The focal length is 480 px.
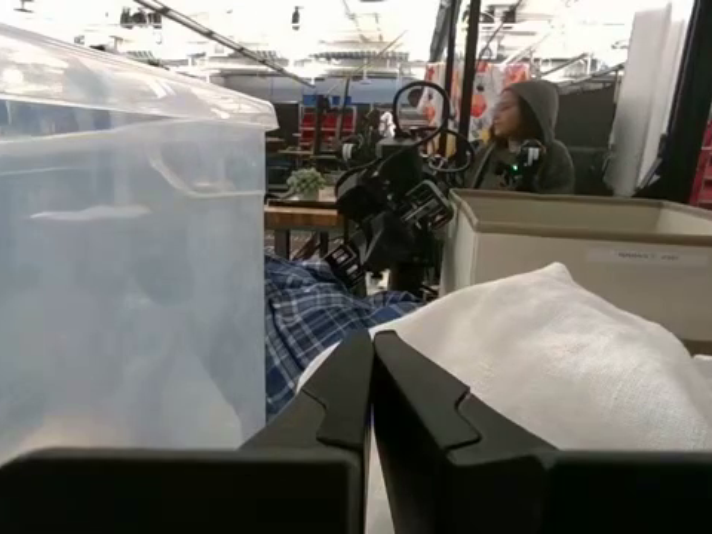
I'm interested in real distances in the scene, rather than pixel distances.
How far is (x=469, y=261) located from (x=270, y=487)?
41.9 centimetres

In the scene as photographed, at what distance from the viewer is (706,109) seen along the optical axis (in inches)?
26.62

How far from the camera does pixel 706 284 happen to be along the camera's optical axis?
41.9 centimetres

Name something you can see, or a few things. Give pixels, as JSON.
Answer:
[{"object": "person", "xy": [522, 141]}]

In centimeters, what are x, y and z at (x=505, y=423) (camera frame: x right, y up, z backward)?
(2.0, -2.1, -6.6)

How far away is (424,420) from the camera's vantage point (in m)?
0.066

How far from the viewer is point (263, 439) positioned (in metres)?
0.060

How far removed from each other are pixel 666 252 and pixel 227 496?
18.58 inches

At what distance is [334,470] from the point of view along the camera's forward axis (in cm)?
3.5

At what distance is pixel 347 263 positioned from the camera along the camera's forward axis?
2.104ft

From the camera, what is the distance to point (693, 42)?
2.165 ft

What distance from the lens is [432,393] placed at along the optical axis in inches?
2.91

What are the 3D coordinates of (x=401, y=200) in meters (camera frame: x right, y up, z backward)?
(0.058, 0.085, -0.626)

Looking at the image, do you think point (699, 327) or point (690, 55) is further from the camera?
point (690, 55)

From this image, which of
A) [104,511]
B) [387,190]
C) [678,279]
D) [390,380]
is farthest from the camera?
[387,190]

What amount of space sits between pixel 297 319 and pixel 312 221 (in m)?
1.389

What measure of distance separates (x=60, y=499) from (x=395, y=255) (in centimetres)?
55.5

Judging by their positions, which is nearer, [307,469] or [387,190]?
[307,469]
